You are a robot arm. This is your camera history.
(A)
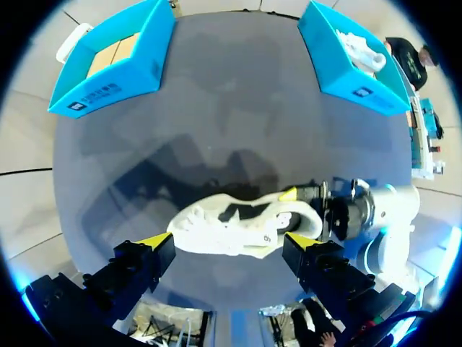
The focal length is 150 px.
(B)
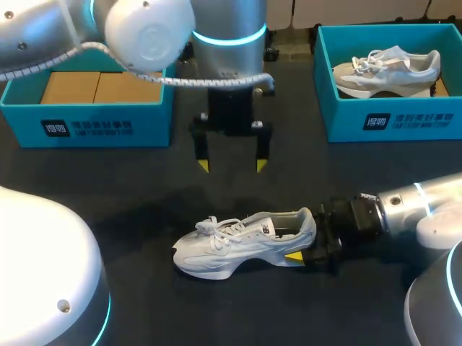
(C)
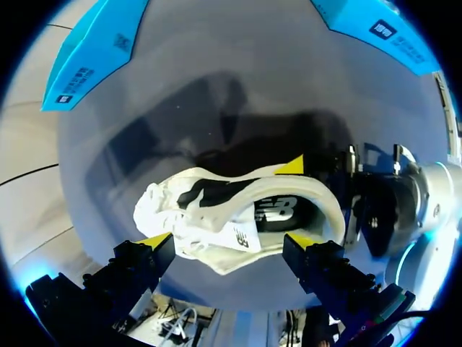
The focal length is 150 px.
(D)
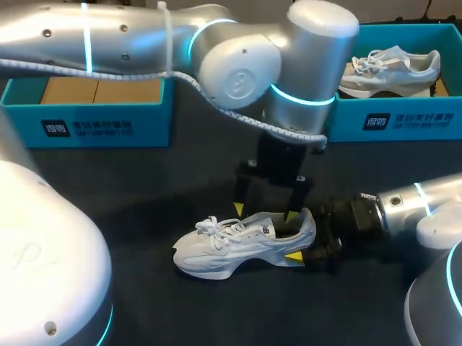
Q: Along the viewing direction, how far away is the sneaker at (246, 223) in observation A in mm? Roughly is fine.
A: 236 millimeters
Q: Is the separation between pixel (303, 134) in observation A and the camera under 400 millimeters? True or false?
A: True
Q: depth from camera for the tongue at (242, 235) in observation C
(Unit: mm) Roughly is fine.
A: 132 millimeters
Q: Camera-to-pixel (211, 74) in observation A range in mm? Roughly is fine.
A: 296 millimeters
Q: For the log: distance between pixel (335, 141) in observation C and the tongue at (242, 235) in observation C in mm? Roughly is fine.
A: 187 millimeters
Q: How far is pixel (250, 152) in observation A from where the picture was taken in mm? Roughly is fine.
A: 312 millimeters
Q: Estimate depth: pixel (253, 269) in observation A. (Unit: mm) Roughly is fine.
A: 334 millimeters
